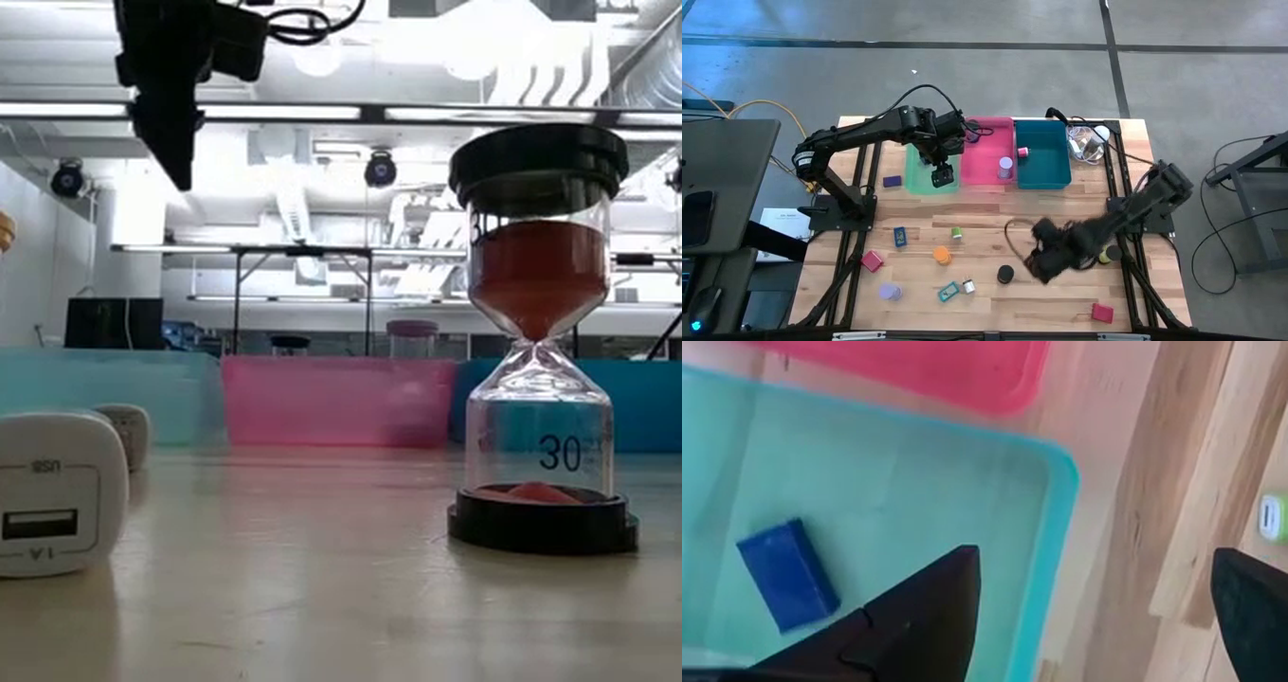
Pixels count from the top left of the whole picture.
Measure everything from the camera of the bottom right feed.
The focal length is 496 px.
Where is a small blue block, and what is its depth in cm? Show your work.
Pixel: (786, 574)
Edge pixels: (767, 529), (812, 622)
Apparent size = sqrt((812 - 767)^2 + (622 - 529)^2) = 103 px
Actual size ≈ 6.1 cm
Distance from the camera = focal length * actual size / apparent size = 496 * 6.1 / 103 = 29.4 cm
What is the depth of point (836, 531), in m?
0.307
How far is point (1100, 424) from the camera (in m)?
0.307
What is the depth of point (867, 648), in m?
0.063
